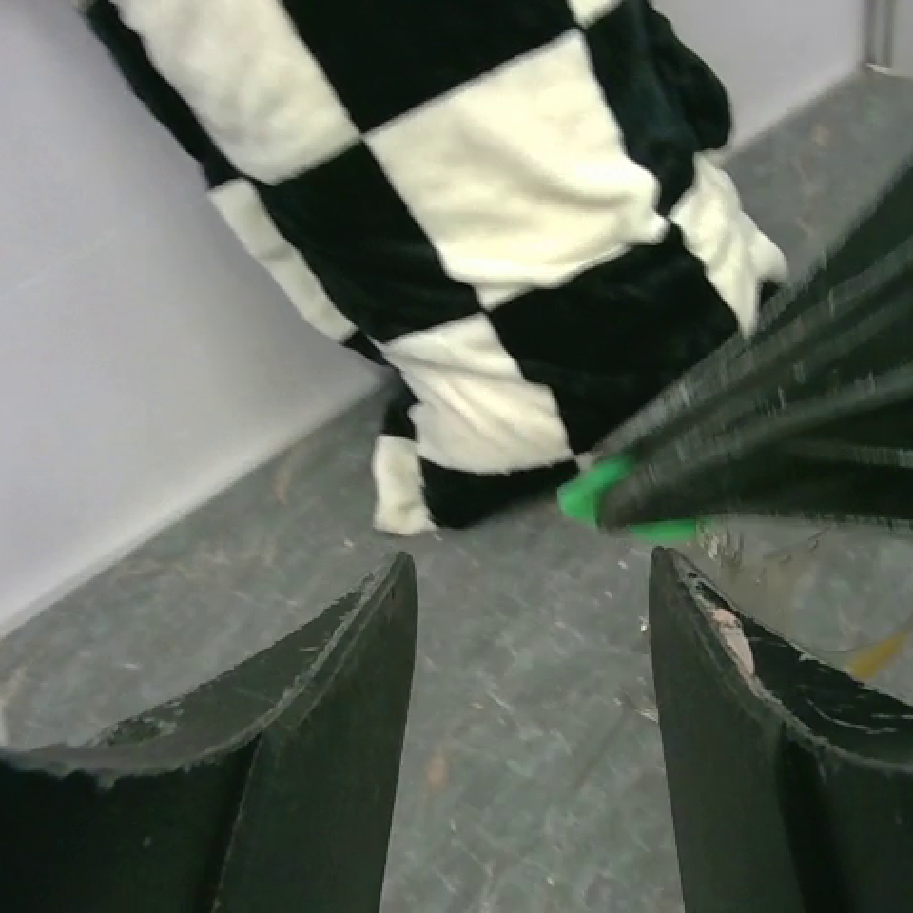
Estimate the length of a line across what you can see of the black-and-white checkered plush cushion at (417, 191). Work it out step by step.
Actual span ≈ 34.6 cm
Edges: (274, 273), (679, 43)
Span in pixels = sqrt((679 - 274)^2 + (273 - 43)^2) = 466 px
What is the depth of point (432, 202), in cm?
52.7
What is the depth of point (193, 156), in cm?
59.7
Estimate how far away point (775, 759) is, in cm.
6.8
